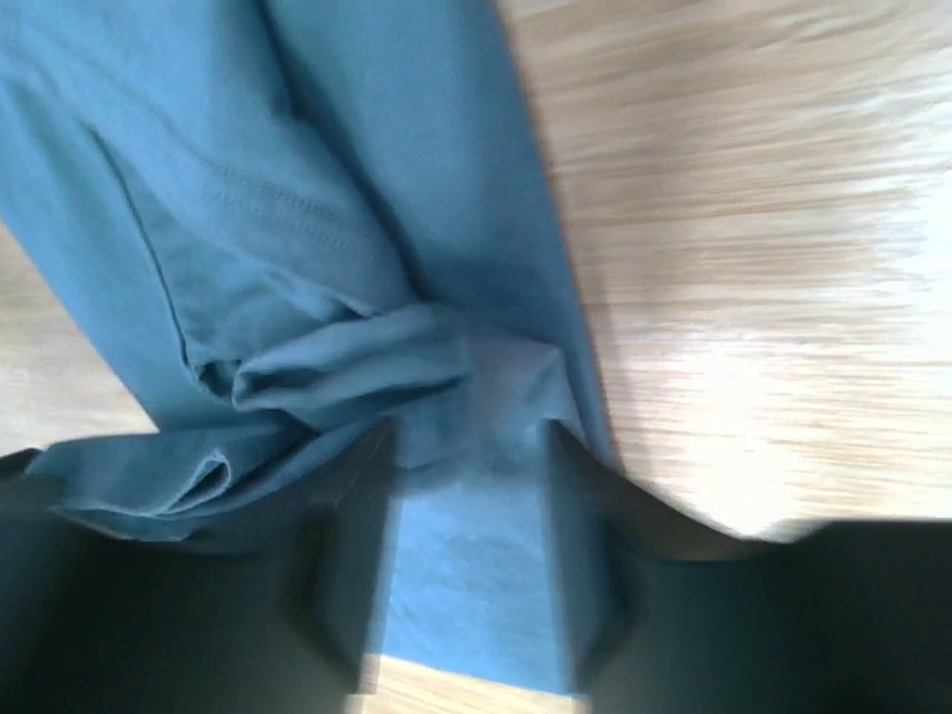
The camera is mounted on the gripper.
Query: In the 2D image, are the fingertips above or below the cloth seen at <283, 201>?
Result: In the 2D image, the fingertips are below the cloth seen at <283, 201>.
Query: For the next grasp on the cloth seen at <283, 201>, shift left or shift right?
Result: The cloth seen at <283, 201>? left.
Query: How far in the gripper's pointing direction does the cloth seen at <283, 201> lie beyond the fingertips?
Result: Looks like 5.4 cm.
